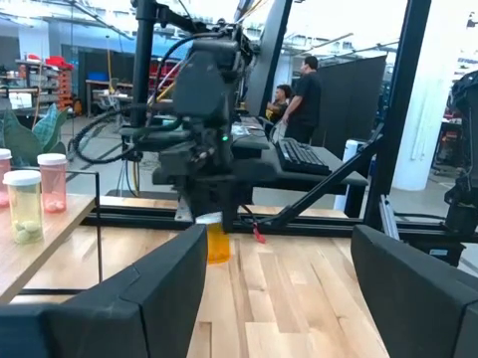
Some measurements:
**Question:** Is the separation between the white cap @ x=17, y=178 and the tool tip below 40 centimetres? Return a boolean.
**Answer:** True

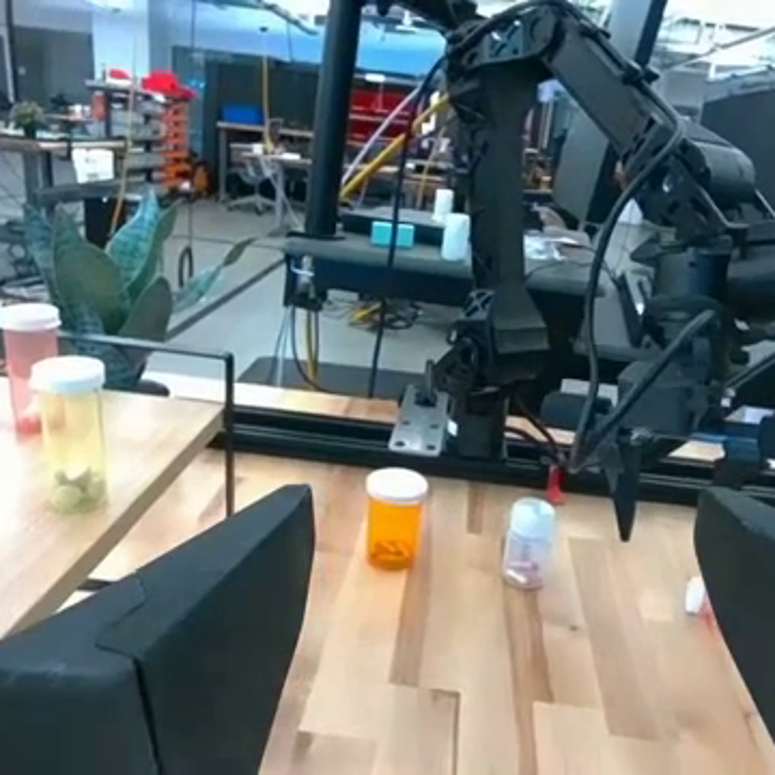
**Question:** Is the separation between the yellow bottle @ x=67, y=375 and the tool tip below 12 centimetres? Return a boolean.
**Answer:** False

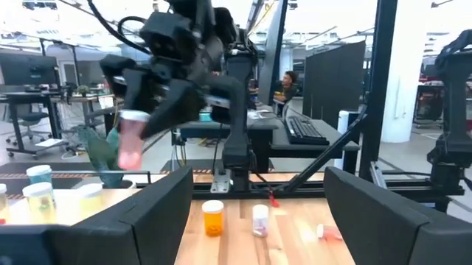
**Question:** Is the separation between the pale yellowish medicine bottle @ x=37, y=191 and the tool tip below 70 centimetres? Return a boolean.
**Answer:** True

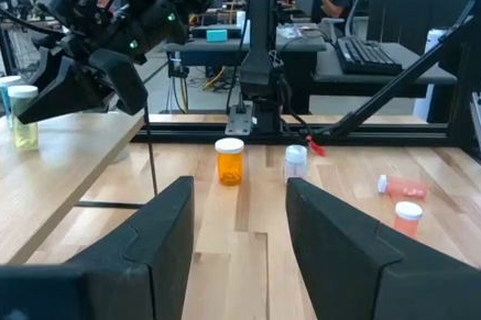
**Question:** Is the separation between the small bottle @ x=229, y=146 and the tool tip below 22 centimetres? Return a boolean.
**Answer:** False

